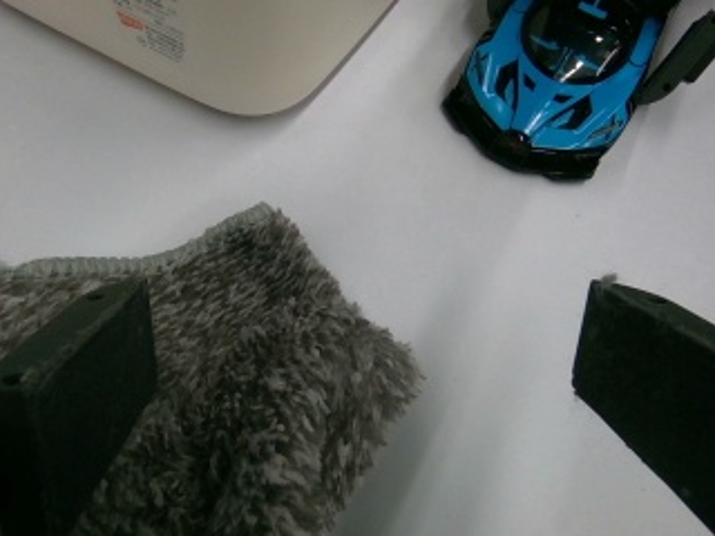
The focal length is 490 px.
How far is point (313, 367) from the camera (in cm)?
9.8
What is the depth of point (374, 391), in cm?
11.1
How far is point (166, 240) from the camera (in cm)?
16.7
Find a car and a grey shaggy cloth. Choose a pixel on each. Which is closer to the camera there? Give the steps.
Car: pixel (539, 97), depth ≈ 18.7 cm
Grey shaggy cloth: pixel (291, 378), depth ≈ 9.5 cm
Compare the depths: 9.5 < 18.7
Closer to the camera: grey shaggy cloth
